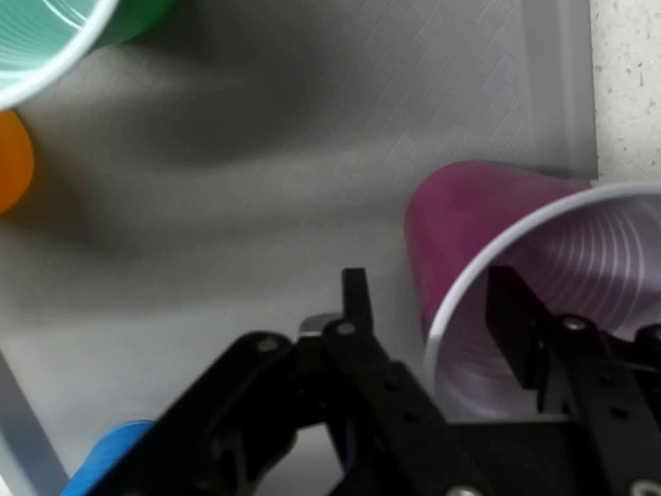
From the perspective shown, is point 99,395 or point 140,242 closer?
point 140,242

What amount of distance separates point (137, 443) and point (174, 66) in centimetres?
16.4

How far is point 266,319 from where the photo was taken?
25.3 cm

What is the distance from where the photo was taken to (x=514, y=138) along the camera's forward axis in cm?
22.5

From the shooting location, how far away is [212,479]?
0.084 m

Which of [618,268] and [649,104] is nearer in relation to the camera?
[618,268]

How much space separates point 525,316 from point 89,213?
7.31 inches

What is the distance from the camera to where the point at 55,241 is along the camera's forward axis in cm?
23.7

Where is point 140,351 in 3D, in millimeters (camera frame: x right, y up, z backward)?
(-92, -50, -257)

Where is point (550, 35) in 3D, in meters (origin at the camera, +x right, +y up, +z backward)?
(0.087, 0.084, -0.211)

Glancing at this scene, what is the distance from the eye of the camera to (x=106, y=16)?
9.8 cm

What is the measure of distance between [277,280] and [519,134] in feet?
0.409

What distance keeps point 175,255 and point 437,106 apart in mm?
132

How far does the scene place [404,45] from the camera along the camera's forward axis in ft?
0.699

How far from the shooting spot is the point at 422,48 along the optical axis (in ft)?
0.701

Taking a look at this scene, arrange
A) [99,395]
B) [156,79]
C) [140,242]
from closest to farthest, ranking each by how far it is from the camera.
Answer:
[156,79]
[140,242]
[99,395]

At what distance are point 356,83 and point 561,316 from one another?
0.426 ft

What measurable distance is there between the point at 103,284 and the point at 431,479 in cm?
20.9

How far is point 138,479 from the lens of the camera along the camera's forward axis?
83mm

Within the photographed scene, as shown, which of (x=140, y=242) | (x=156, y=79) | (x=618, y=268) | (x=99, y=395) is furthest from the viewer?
(x=99, y=395)

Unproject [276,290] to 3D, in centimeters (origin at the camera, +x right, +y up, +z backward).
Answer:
(-2.5, -2.0, -24.8)

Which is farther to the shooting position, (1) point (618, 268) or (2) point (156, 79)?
(2) point (156, 79)

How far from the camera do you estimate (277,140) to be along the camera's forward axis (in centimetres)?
22.5
